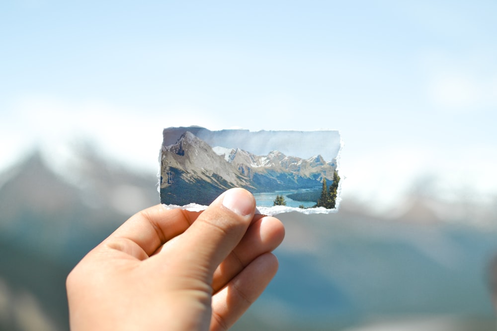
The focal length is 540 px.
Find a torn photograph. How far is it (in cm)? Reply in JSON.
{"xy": [251, 168], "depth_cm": 31.1}
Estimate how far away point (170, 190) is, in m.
0.304
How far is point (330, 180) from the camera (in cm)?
30.3
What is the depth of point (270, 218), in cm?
29.6
